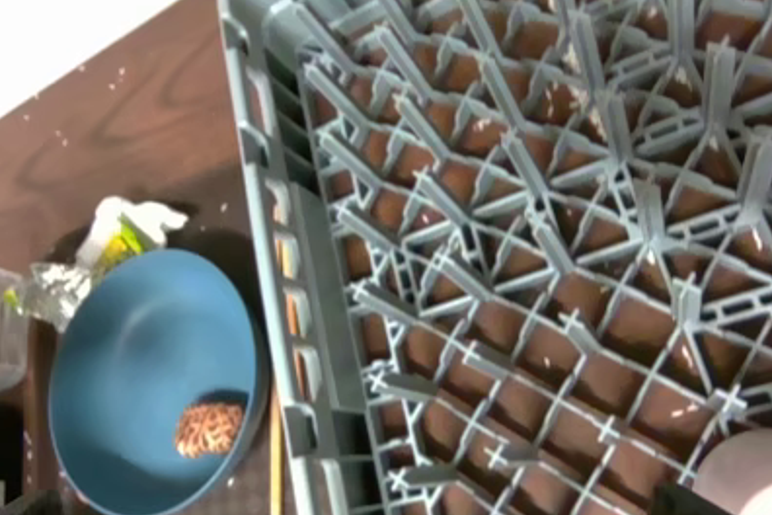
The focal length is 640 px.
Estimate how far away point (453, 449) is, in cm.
40.8
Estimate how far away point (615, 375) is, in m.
0.375
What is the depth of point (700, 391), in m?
0.350
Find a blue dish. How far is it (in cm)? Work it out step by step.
Position in the image: (160, 350)
Edges: (68, 474), (242, 300)
Size in pixels = sqrt((242 - 68)^2 + (474 - 300)^2) = 246 px
Physical size ≈ 19.1 cm
Depth = focal length * physical size / size in pixels = 640 * 19.1 / 246 = 49.7 cm
